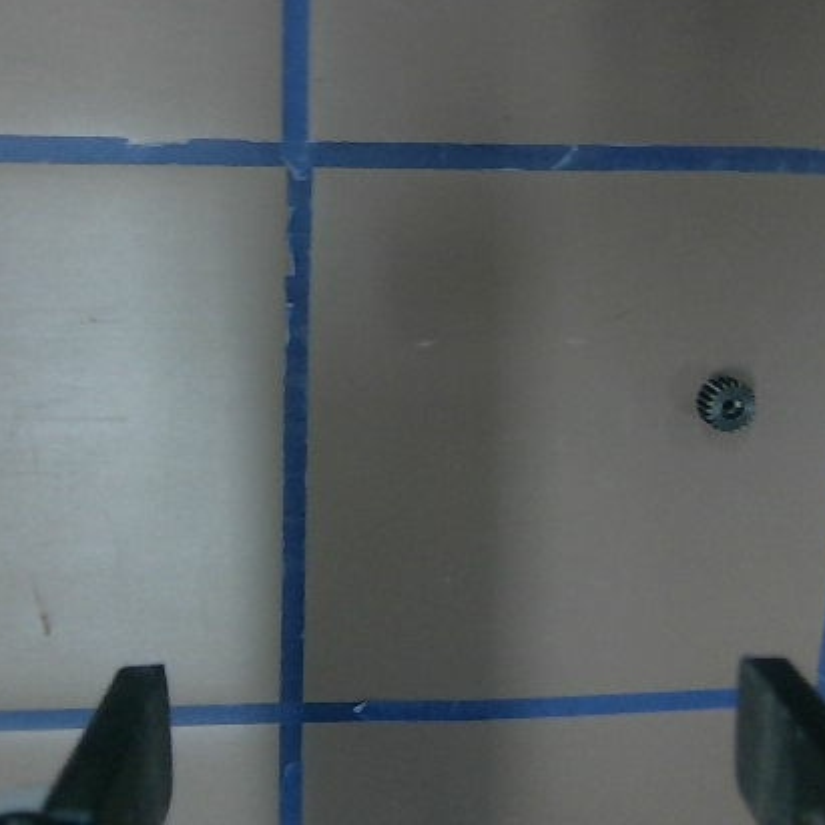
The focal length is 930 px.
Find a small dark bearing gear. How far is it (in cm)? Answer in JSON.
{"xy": [727, 404], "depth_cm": 38.7}
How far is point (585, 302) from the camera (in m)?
0.377
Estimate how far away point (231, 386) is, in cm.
37.5
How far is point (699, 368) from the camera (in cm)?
38.7
